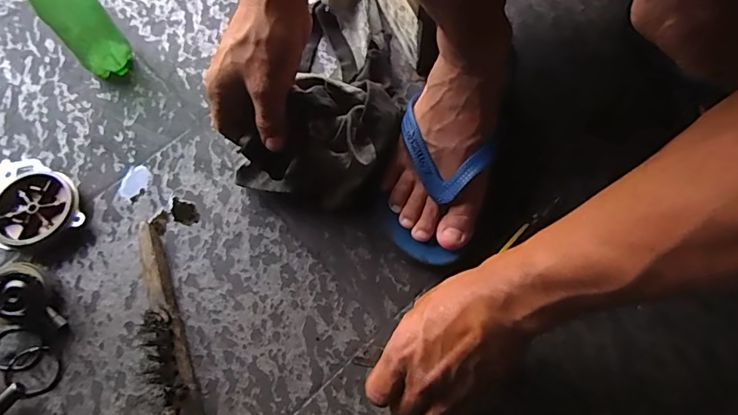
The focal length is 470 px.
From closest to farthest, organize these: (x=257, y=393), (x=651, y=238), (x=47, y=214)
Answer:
(x=651, y=238) < (x=257, y=393) < (x=47, y=214)

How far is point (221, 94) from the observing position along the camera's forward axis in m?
0.381

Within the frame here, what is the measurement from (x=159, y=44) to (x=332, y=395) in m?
0.440

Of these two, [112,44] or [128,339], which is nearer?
[128,339]

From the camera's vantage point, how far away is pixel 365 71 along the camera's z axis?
50.0 centimetres

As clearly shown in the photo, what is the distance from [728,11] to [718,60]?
42 millimetres

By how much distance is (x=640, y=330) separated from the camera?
1.358 feet

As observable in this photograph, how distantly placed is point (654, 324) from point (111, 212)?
52.3 cm

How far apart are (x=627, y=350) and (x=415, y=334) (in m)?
0.205

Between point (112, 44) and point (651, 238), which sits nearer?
point (651, 238)

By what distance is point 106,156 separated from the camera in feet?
1.636

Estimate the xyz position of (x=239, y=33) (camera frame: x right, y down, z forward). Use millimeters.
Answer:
(-98, -131, 351)

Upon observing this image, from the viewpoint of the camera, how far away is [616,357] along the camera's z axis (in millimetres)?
410

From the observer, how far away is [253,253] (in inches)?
17.95

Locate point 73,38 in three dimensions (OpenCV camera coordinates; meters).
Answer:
(-0.299, -0.170, 0.469)

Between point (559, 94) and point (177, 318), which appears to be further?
point (559, 94)

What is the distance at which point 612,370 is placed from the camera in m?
0.407

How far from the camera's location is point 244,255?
45.6cm

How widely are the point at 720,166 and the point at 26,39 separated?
2.279ft

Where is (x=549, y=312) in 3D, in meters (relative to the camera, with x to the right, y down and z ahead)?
(0.116, 0.067, 0.305)

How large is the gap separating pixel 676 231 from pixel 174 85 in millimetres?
500

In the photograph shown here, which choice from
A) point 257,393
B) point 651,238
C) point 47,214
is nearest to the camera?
point 651,238

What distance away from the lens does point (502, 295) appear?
316 mm
